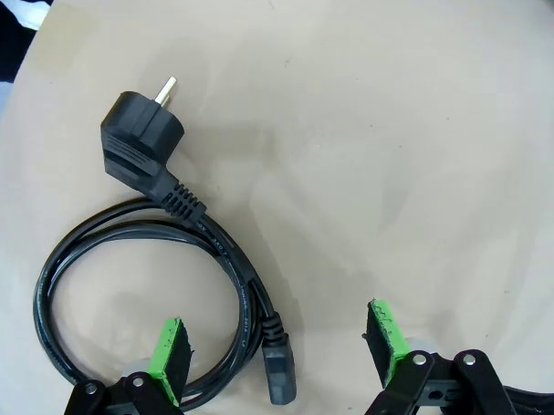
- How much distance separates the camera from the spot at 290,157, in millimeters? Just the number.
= 171
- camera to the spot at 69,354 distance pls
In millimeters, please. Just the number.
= 188
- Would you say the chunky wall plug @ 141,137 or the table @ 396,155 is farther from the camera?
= table
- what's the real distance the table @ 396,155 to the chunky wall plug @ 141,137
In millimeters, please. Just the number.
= 131
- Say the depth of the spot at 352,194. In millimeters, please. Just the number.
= 177
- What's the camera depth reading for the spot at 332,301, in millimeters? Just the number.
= 188
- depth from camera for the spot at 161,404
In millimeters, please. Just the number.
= 78
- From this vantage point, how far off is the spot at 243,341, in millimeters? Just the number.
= 172
